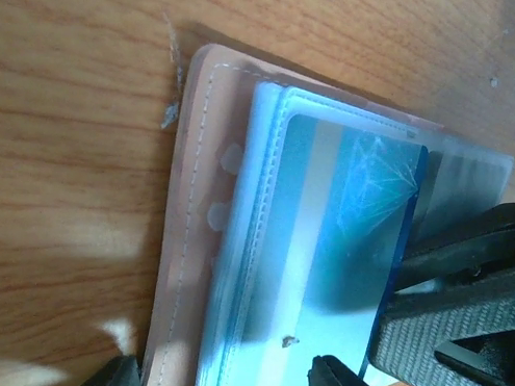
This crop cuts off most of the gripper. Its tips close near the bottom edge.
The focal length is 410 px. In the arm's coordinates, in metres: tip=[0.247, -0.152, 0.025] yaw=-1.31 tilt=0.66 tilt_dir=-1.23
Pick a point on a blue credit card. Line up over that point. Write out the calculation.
Blue credit card: pixel (345, 231)
Going straight down, the gripper lands at: (210, 370)
Offset right in the picture ≈ 0.042 m
Offset up in the picture ≈ 0.027 m
Picture right, in the arm's axes = (cos(yaw), sin(yaw)) = (cos(-1.31), sin(-1.31)) = (0.258, -0.966)
Picture up, in the arm's axes = (-sin(yaw), cos(yaw)) = (0.966, 0.258)
Move = offset right · picture right + offset up · picture up = 0.042 · (0.258, -0.966) + 0.027 · (0.966, 0.258) = (0.037, -0.034) m
New position = tip + move = (0.247, -0.152) + (0.037, -0.034) = (0.284, -0.186) m
Length of the move = √(0.037² + (-0.034)²) = 0.050 m
Lined up before the move (within 0.02 m)? 0.050 ≥ 0.02, so no
